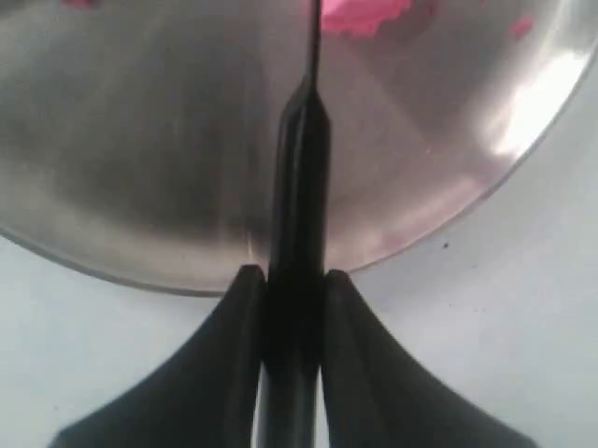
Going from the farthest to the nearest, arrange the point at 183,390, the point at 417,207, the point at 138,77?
the point at 417,207 → the point at 138,77 → the point at 183,390

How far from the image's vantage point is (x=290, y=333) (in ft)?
0.33

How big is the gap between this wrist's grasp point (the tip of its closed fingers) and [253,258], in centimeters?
6.1

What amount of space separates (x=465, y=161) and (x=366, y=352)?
12.3 cm

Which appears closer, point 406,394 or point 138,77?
point 406,394

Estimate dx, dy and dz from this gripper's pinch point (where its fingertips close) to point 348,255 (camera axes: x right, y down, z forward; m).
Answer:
(0.021, -0.012, 0.062)

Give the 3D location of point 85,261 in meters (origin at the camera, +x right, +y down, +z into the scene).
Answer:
(-0.073, 0.020, 0.161)

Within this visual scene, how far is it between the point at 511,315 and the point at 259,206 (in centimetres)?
13.1

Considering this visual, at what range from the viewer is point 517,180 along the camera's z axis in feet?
0.64

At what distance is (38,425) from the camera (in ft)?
0.62

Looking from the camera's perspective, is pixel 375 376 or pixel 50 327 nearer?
pixel 375 376

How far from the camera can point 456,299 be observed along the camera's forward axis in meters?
0.21

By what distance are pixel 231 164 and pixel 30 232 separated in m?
0.07

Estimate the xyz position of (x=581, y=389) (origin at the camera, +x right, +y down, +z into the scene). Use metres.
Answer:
(0.144, 0.094, 0.235)

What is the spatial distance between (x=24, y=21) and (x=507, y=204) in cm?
19.0

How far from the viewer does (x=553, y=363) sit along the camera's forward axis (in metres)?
0.23

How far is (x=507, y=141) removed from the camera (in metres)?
0.18

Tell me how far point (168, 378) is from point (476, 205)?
14.8 centimetres

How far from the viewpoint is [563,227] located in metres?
0.21

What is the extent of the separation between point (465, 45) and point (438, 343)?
129mm

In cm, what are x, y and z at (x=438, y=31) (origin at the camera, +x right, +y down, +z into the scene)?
(5.0, -6.1, 16.5)

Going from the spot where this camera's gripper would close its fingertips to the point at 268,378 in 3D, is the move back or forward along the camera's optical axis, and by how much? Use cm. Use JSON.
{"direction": "back", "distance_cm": 4.7}

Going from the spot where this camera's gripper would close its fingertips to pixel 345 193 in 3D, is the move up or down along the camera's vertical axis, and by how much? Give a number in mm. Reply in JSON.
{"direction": "up", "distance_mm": 36}

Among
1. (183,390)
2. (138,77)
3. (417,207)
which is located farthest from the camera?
(417,207)

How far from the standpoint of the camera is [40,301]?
174 mm

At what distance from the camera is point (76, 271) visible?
0.16 meters

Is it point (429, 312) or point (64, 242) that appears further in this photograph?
point (429, 312)
